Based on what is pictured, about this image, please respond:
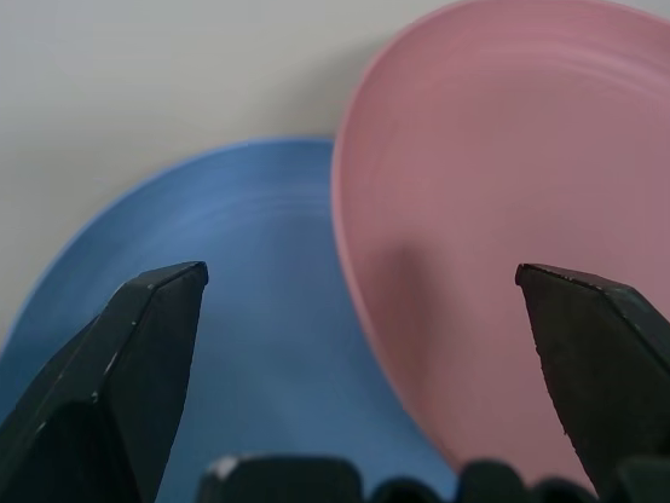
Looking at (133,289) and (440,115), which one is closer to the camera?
(133,289)

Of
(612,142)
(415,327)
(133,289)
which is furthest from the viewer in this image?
(612,142)

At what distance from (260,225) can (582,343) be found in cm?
11.2

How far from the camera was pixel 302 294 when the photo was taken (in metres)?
0.16

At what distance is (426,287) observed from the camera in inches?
5.45

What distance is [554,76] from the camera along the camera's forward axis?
0.19 metres

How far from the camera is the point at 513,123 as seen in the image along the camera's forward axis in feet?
0.58

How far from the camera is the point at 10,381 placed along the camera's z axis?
0.455 ft

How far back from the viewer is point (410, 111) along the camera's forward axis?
0.16 m

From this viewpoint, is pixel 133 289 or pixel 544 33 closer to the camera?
pixel 133 289

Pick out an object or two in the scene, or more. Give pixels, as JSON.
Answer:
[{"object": "blue plate", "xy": [241, 308]}]

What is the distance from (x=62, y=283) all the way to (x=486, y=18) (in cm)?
17.4

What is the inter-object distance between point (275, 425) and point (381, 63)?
4.53 inches

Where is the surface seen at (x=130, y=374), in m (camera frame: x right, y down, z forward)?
(-0.029, 0.017, 0.066)

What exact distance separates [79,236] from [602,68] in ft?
0.68

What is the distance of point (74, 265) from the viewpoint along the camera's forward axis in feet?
0.51

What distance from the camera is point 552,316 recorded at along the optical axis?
3.67 inches

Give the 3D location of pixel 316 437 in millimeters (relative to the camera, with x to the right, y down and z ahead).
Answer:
(-6, 55, 142)
